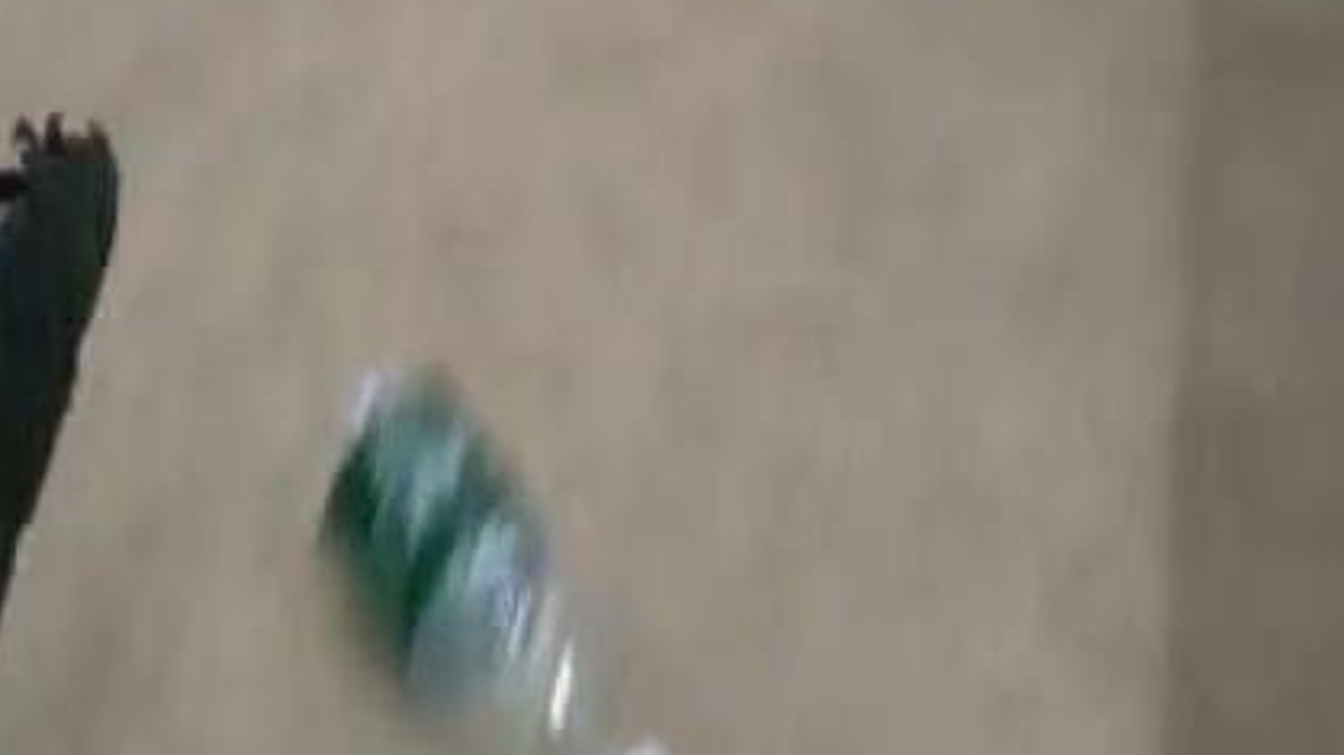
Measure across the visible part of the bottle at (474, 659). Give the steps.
True size ≈ 5.8 cm
Endpoints: (410, 695), (565, 609)
Size in the image = √((565 - 410)² + (695 - 609)²) = 177 px
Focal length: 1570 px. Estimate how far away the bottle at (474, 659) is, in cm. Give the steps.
Distance = focal length · true size / size in the image = 1570 · 5.8 / 177 = 51.4 cm
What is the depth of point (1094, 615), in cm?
63.4
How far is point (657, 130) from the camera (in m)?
0.819
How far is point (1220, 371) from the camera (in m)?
0.761
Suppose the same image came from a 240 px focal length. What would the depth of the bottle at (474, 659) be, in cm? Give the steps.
Distance = focal length · true size / size in the image = 240 · 5.8 / 177 = 7.9 cm
